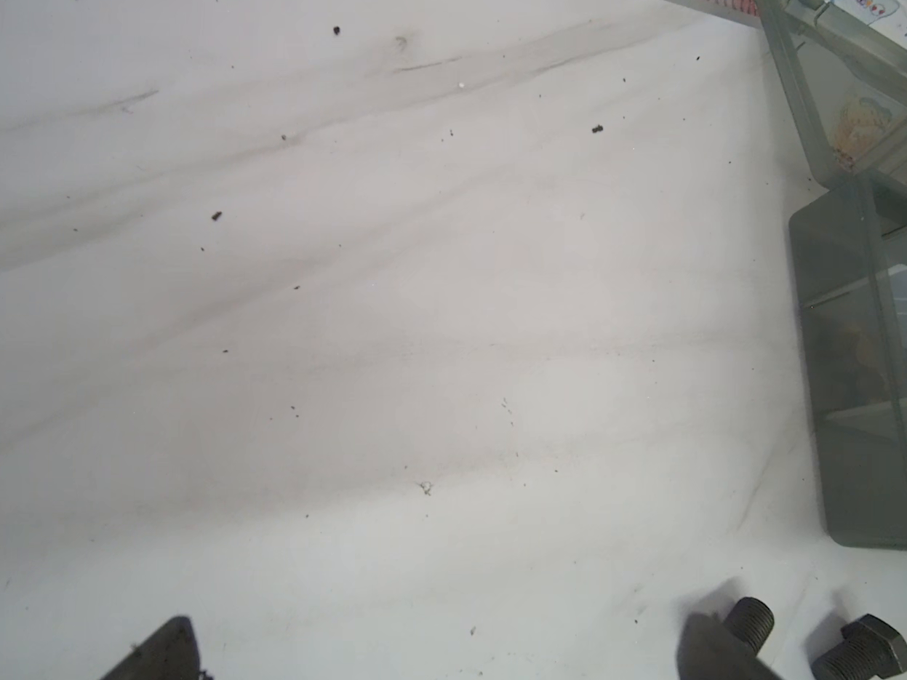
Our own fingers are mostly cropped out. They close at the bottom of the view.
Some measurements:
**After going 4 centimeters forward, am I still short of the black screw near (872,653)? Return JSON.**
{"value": true}

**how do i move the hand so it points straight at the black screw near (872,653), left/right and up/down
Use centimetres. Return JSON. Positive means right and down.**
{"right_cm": 20, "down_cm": 12}

